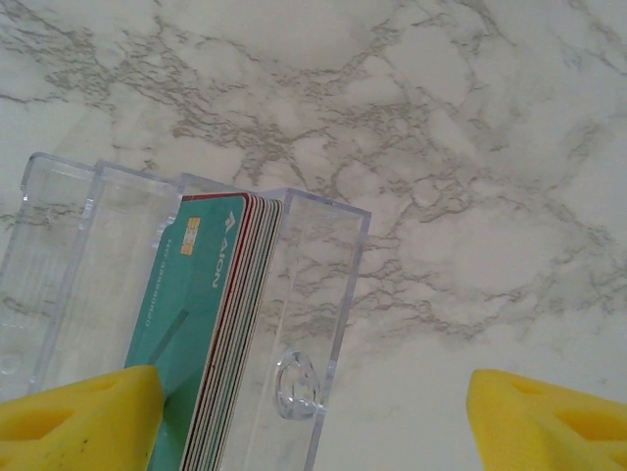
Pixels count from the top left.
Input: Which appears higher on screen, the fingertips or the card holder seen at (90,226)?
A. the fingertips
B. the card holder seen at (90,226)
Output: B.
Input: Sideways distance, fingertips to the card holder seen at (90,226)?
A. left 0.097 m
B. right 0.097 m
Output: A.
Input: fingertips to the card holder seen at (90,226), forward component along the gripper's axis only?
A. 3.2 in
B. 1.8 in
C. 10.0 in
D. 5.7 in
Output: A.
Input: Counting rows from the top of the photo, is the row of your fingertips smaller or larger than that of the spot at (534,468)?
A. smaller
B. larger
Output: A.
